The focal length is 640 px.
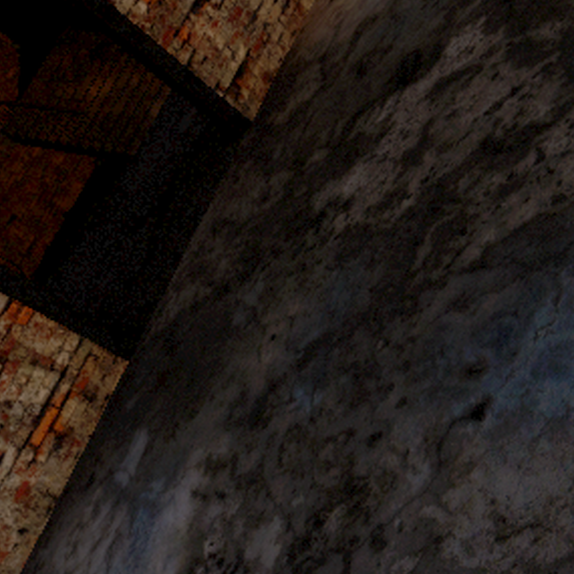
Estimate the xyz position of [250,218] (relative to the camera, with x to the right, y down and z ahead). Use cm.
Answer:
(-25, -44, 459)

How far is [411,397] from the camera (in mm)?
2221

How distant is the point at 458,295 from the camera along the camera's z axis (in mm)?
2343

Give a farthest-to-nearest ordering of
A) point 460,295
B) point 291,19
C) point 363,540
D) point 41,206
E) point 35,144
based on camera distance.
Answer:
point 41,206, point 35,144, point 291,19, point 460,295, point 363,540

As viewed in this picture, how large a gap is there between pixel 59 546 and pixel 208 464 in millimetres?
1714

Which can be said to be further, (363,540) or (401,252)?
(401,252)

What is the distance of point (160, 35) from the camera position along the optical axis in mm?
5578

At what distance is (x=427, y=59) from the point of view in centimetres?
369

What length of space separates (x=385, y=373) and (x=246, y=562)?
0.93m

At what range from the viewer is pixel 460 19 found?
3.64 m

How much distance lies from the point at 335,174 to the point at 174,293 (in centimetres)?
184

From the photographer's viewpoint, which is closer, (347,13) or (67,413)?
(67,413)

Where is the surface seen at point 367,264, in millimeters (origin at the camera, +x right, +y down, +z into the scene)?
(369, -82, 2973)

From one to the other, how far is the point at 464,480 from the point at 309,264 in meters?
1.80

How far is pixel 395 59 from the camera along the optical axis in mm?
4059

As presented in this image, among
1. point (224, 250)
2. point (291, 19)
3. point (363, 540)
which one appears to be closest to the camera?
point (363, 540)

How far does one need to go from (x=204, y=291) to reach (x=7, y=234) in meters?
10.1

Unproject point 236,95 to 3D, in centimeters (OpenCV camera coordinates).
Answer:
(-43, -162, 590)

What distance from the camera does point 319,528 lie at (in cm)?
220

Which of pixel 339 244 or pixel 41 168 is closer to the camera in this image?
pixel 339 244

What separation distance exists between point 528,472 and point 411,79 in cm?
259

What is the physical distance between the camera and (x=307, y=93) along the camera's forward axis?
5.10 metres

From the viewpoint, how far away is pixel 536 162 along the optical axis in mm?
2425
